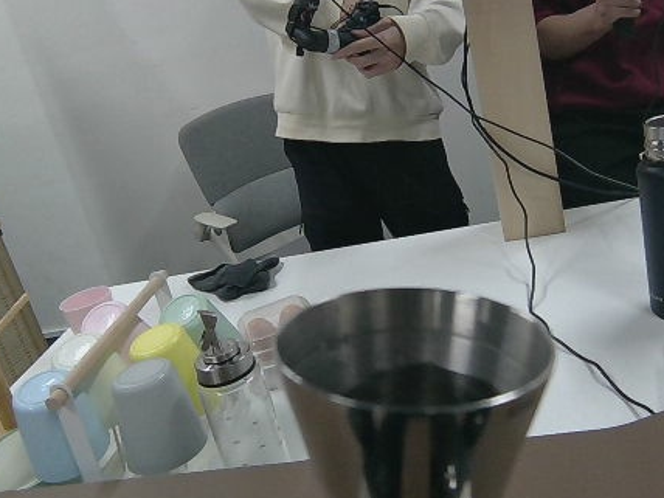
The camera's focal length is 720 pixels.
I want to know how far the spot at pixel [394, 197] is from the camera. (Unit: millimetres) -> 1513
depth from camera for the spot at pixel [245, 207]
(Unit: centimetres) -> 217.3
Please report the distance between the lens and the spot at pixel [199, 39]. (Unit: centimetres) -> 234.1
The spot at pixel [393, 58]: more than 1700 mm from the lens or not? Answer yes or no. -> No
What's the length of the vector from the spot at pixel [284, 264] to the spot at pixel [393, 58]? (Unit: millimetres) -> 417
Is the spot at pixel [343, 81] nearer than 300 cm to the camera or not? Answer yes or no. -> Yes
